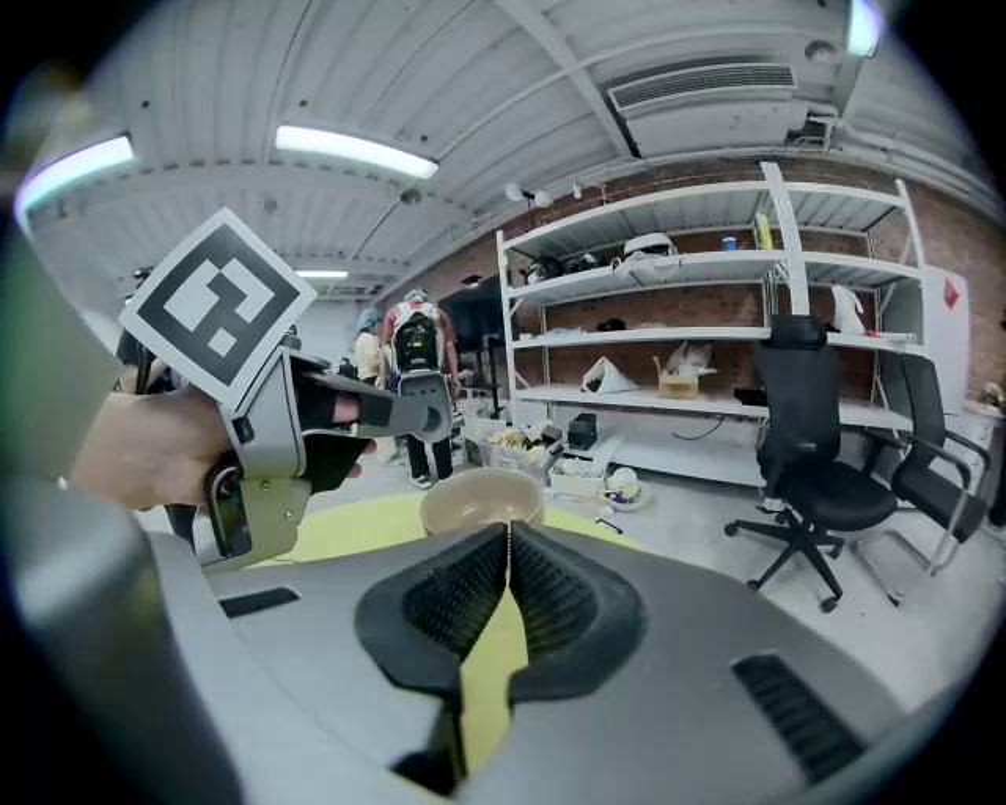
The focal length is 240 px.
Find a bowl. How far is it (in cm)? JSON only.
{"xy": [480, 496], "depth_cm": 26.2}
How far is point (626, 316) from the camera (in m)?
1.957
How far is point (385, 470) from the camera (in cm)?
214.7
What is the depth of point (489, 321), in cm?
241.0
